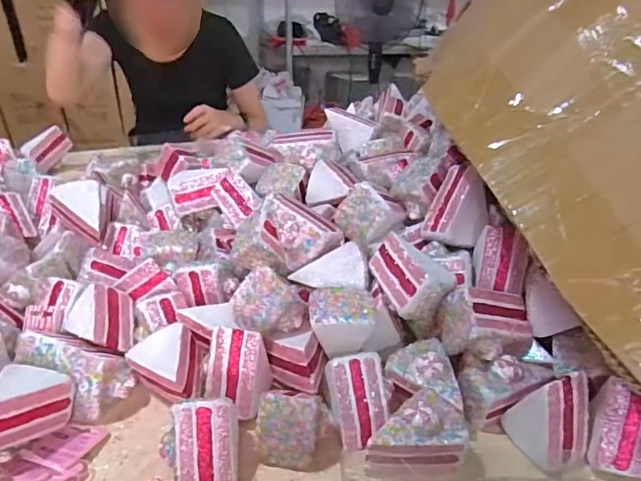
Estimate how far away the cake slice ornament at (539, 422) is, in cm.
46.4
